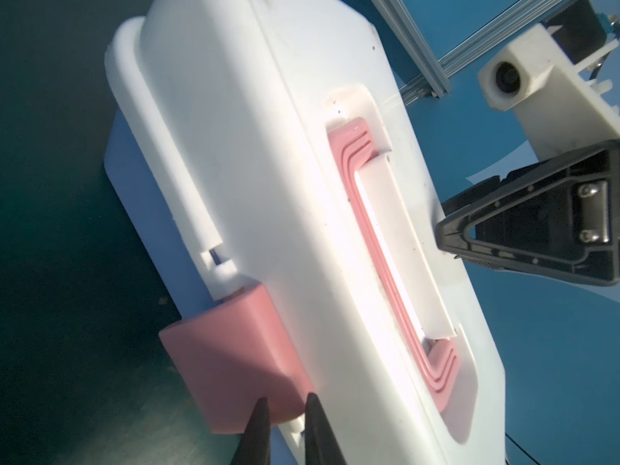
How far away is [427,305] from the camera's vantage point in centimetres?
13.4

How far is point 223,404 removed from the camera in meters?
0.093

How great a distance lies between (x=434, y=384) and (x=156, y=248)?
0.496ft

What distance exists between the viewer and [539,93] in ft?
0.549

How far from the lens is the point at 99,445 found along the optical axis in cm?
10.8

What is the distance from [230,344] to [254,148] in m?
0.061

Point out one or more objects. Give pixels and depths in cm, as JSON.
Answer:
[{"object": "pink plastic latch", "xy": [235, 353], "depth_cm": 8.7}]

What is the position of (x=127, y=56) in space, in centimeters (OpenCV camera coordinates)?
(-6.3, -5.6, 8.7)

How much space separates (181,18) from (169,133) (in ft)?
0.102

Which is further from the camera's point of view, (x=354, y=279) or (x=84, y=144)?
(x=84, y=144)

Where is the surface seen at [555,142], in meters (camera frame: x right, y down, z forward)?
(0.147, -0.050, 0.173)

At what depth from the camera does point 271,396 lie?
87mm

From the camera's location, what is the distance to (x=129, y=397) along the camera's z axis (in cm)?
12.2

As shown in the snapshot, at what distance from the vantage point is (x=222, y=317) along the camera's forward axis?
0.085 m

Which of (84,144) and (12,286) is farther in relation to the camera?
(84,144)

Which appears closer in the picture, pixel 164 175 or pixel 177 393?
pixel 164 175

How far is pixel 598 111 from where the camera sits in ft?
0.492

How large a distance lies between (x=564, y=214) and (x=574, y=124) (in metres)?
0.055
